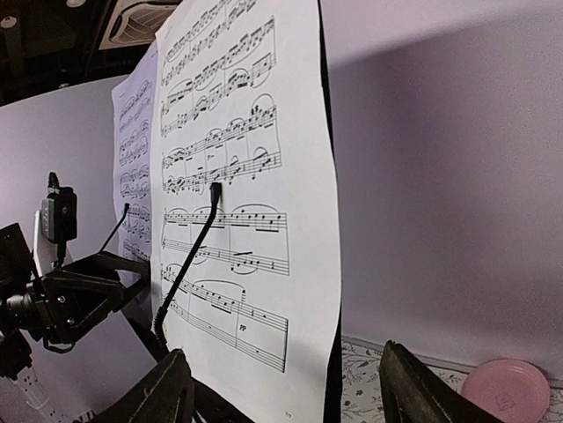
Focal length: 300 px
**Question:** How far is point (505, 211) located from the page at (246, 176)?
(A) 109.3 cm (B) 497.9 cm (C) 233.3 cm (D) 51.2 cm
**Answer:** D

**Question:** Which of these is closer to the viewer: point (313, 273) or the page at (246, 176)?
(A) point (313, 273) (B) the page at (246, 176)
**Answer:** A

**Question:** Is point (435, 25) farther from the camera than point (291, 70)?
(A) Yes (B) No
**Answer:** A

**Question:** I need to know which is nearer the camera, point (505, 211) or point (243, 330).
(A) point (243, 330) (B) point (505, 211)
**Answer:** A

